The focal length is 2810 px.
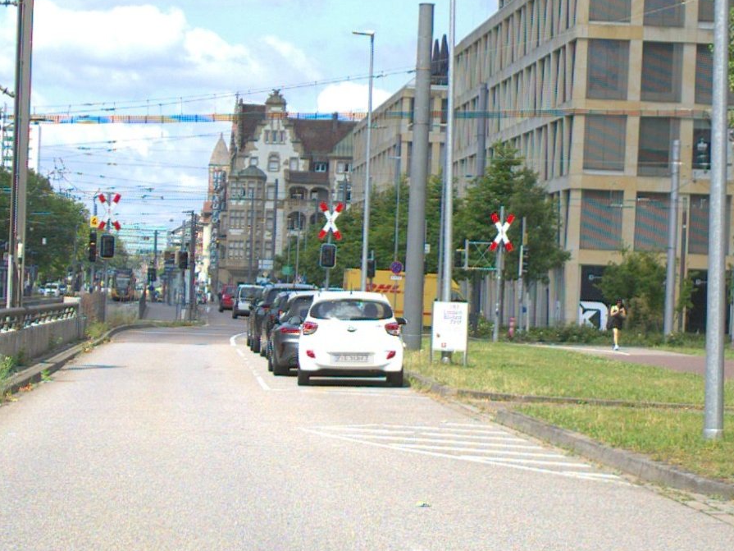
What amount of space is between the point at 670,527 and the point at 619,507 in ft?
5.56

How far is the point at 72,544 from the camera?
1710 cm

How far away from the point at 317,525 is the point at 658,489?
5.08 meters

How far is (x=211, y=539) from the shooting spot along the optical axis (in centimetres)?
1763

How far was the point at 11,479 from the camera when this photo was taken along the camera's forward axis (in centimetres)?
2250

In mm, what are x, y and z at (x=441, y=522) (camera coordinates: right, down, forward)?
(516, 1691, 19391)

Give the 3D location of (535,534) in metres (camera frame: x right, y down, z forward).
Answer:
(1.11, 1.70, 18.60)

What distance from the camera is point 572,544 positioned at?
1792 cm

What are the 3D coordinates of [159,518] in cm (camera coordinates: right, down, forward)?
(-141, 164, 1909)

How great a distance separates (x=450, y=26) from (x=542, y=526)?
46383mm

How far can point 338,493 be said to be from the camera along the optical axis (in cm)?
2181

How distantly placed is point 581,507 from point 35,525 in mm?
4731

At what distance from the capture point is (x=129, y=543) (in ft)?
56.5

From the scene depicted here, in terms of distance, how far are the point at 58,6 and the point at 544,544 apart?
33.0m

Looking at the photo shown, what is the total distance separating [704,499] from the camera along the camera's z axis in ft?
71.4

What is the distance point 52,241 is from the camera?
49562 millimetres

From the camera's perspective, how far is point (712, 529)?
19.6 m

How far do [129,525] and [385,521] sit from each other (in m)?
1.88
